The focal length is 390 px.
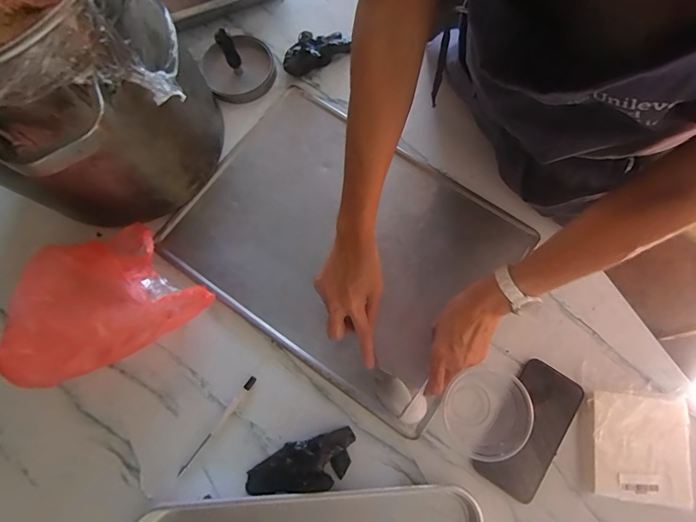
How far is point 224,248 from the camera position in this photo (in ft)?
1.878

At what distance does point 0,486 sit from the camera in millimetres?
507

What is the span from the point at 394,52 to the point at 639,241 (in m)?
0.274

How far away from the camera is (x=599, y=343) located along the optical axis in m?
0.492

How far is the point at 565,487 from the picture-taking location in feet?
1.481

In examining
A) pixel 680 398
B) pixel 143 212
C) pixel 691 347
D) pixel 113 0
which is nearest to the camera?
pixel 113 0

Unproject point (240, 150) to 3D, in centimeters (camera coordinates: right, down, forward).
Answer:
(-16.1, -16.9, 61.4)

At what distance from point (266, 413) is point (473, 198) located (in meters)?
0.414

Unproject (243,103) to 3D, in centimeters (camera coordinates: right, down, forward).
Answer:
(-16.1, -24.8, 63.2)

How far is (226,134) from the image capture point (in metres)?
0.612

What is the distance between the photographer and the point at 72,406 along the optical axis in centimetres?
53.5

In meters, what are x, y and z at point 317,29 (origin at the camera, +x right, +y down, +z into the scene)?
(-0.050, -0.398, 0.680)

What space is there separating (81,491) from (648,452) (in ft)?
2.242

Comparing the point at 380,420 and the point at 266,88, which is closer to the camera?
the point at 380,420

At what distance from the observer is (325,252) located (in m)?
0.571

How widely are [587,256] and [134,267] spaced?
49.4 centimetres

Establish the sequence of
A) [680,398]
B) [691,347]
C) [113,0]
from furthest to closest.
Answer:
[691,347]
[680,398]
[113,0]

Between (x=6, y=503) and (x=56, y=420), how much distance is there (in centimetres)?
9.5

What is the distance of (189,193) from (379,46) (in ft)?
1.155

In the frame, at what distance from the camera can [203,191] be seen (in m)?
0.599

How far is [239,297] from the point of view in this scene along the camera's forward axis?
54.4cm

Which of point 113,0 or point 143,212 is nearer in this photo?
point 113,0
